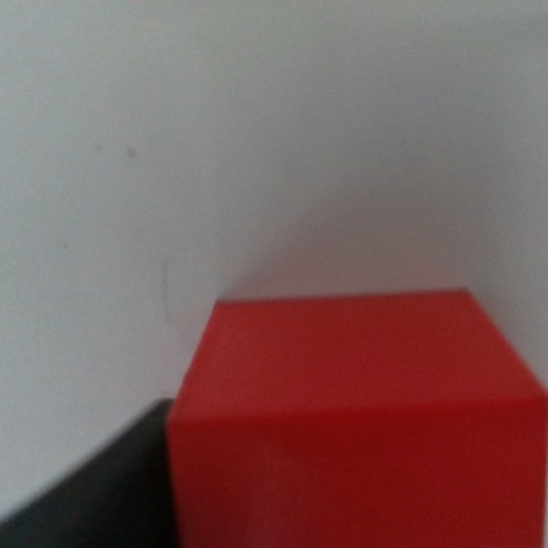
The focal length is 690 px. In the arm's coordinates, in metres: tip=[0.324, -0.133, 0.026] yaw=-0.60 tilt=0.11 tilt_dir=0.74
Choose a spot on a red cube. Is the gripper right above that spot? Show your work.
Red cube: at (356, 419)
Where the gripper would land: (391, 456)
Offset right in the picture ≈ -0.007 m
Offset up in the picture ≈ 0.017 m
Picture right, in the arm's axes = (cos(yaw), sin(yaw)) = (cos(-0.60), sin(-0.60)) = (0.825, -0.565)
Picture up, in the arm's axes = (-sin(yaw), cos(yaw)) = (0.565, 0.825)
Move = offset right * picture right + offset up * picture up = -0.007 * (0.825, -0.565) + 0.017 * (0.565, 0.825) = (0.004, 0.018) m
Goal = tip + move = (0.324, -0.133) + (0.004, 0.018) = (0.328, -0.115) m
Length of the move = sqrt(0.004^2 + 0.018^2) = 0.018 m
Lined up (within 0.02 m)? 0.018 < 0.02, so yes
